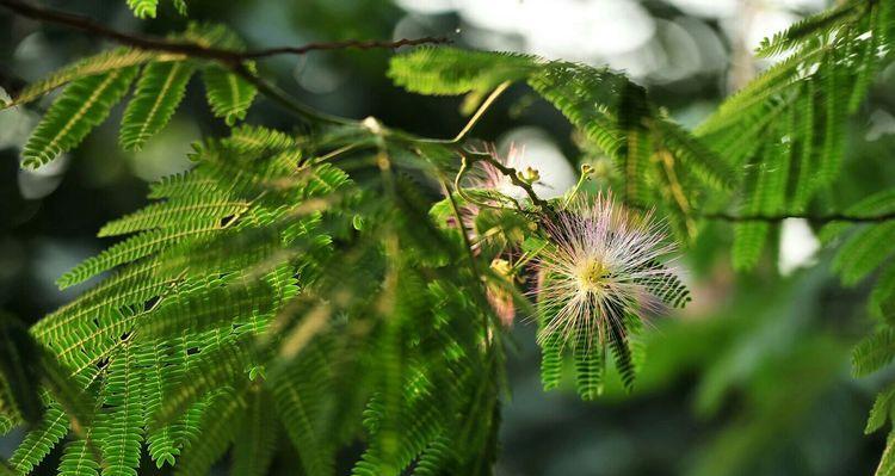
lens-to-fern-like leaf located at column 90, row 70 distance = 58.5 centimeters
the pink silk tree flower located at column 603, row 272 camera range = 65.7 centimeters
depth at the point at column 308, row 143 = 59.3 centimeters
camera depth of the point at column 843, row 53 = 74.2 centimeters
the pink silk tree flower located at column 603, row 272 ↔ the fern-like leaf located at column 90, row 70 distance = 19.1 centimeters
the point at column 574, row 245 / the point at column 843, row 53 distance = 16.4 centimeters
